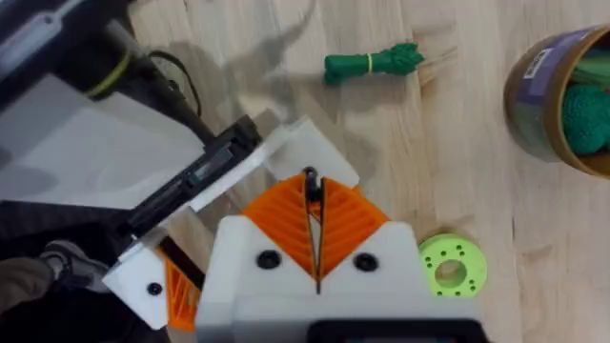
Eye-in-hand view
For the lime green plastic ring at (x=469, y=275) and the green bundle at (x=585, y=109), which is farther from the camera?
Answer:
I'd go with the lime green plastic ring.
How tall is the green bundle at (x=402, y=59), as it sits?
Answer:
It's 25 millimeters tall.
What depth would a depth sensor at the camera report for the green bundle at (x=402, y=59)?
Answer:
About 351 millimeters from the camera.
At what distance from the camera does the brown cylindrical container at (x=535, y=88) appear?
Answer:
Its depth is about 325 millimeters.
